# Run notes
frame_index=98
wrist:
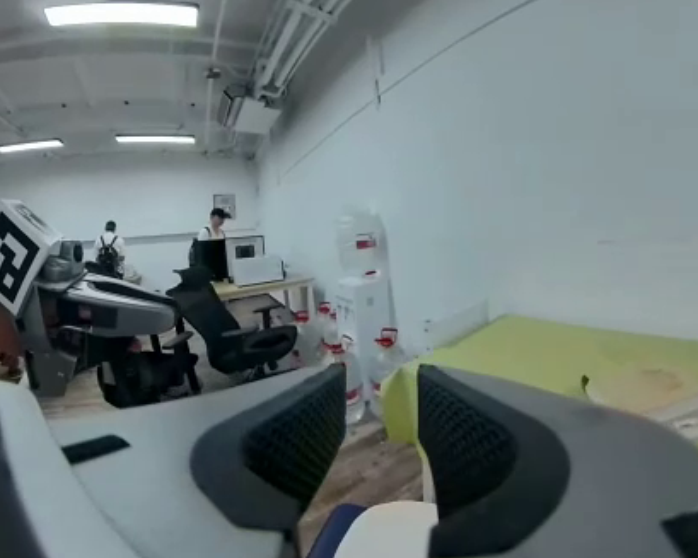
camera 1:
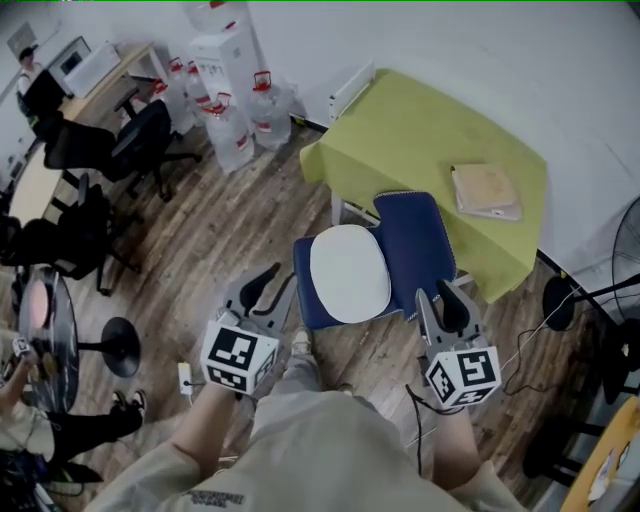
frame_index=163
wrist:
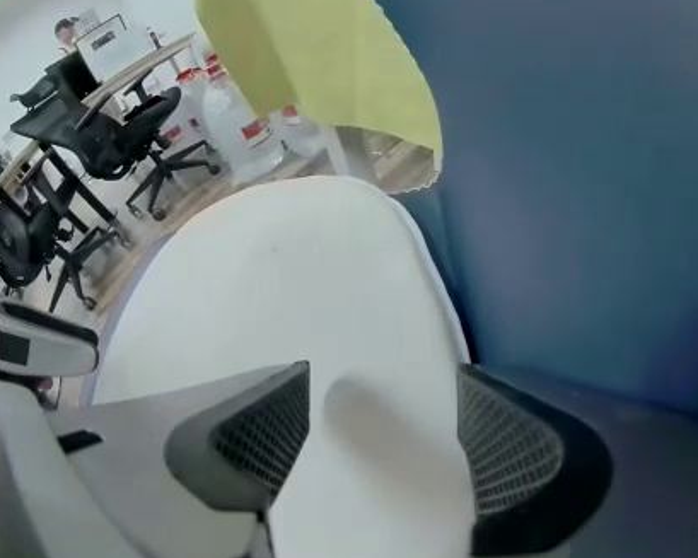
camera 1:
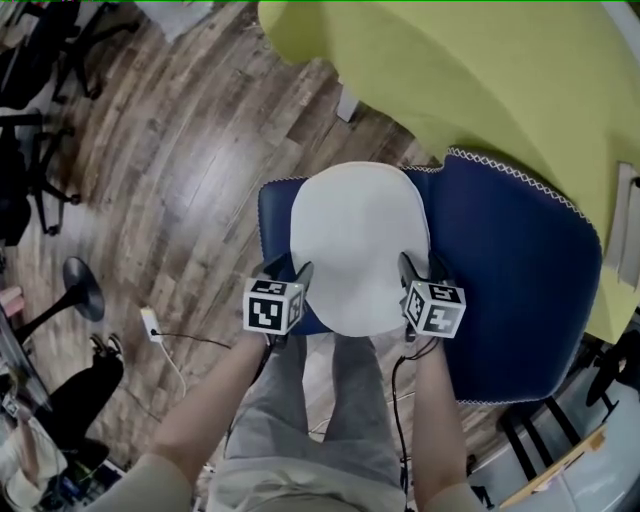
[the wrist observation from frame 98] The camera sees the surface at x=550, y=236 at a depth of 2.8 feet.
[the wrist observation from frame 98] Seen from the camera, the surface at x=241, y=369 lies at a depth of 6.0 feet.
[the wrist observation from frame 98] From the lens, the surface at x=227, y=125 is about 11.8 feet away.
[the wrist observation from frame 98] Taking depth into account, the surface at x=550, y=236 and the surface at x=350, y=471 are 5.0 feet apart.
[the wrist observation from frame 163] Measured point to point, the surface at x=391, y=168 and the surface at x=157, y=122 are 4.1 feet apart.
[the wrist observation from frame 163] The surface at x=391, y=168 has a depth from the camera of 3.2 feet.
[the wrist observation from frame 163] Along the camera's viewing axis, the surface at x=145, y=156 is 4.3 feet out.
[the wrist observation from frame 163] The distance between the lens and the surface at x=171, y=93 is 3.9 feet.
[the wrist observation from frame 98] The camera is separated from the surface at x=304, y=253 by 11.2 feet.
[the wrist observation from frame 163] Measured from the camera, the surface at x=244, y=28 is 0.8 feet away.
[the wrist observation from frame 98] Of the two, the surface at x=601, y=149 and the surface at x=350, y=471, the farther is the surface at x=350, y=471.
